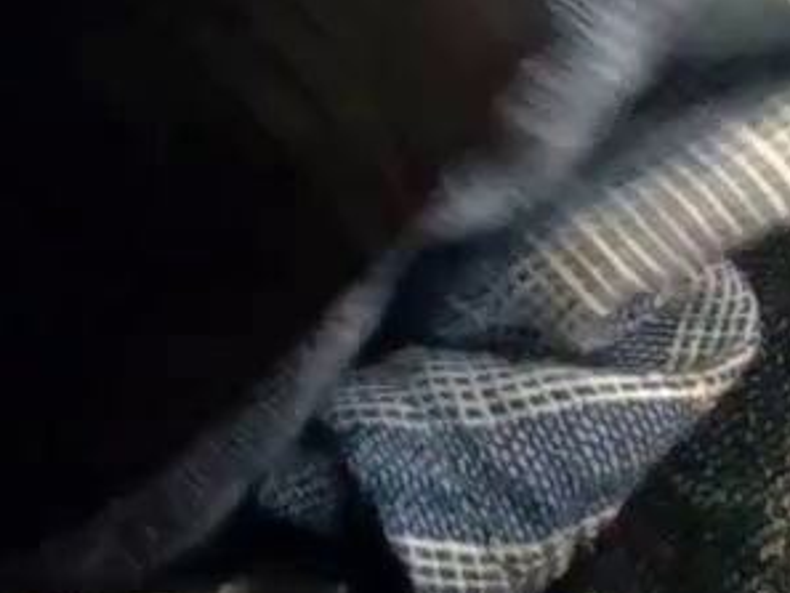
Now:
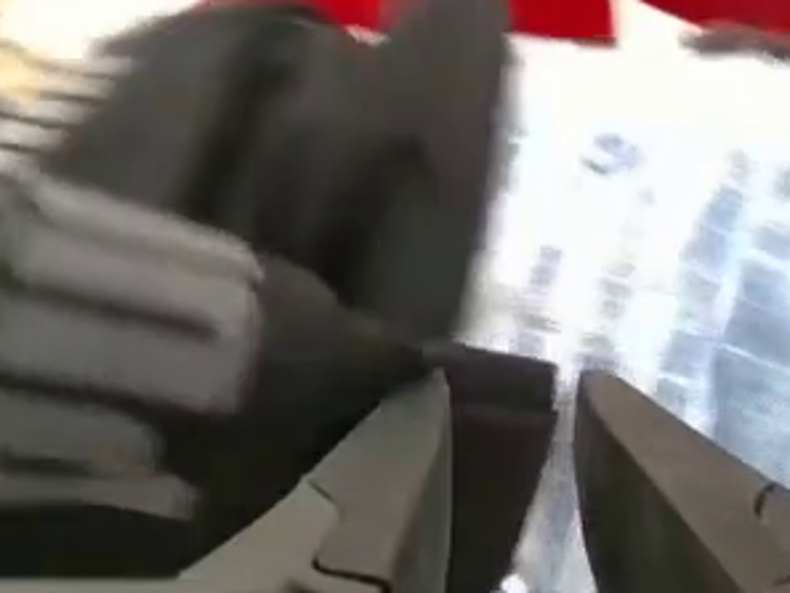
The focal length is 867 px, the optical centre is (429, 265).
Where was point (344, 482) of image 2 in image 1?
on the gripper
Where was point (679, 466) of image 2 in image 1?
on the gripper
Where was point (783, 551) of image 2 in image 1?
on the gripper
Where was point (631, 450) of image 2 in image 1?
on the gripper
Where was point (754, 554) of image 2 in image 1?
on the gripper
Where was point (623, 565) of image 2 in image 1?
on the gripper
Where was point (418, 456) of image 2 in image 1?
on the gripper
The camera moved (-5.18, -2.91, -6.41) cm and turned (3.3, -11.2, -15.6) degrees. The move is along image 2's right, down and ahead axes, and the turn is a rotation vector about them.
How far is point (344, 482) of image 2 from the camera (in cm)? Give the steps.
In image 1: it moves with the camera, so can't triangulate
Depth by eye ≈ 7.3 cm
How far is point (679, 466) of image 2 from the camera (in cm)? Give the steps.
In image 1: it moves with the camera, so can't triangulate
Depth by eye ≈ 7.8 cm
